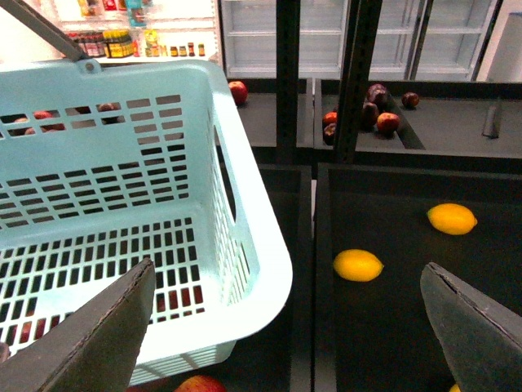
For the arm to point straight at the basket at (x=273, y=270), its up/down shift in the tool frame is 0.06 meters down.
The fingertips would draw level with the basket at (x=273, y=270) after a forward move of 0.06 meters.
